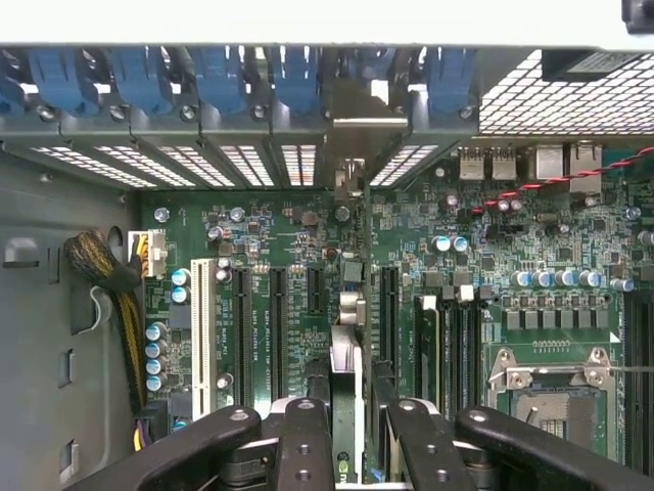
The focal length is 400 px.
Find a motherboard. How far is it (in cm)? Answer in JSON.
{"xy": [494, 291], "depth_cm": 22.9}
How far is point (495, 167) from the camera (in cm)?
21.4
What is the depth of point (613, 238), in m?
0.232
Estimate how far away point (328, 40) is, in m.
0.076
